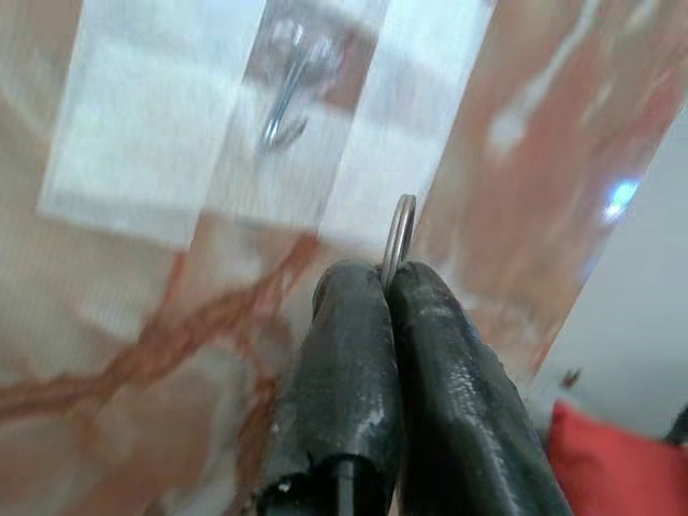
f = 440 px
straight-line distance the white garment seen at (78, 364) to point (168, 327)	Not in frame
pixel of the hook	(285, 102)
